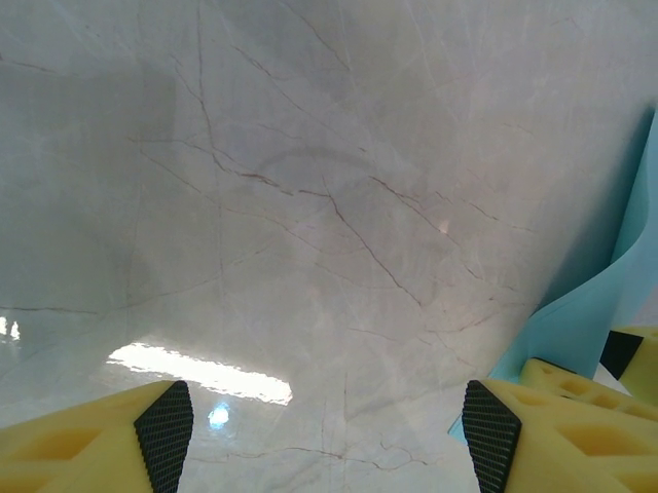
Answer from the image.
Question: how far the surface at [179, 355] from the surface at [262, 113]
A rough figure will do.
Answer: 3 inches

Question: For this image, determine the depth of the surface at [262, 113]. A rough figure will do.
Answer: 4 inches

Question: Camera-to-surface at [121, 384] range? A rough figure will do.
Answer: 4 inches

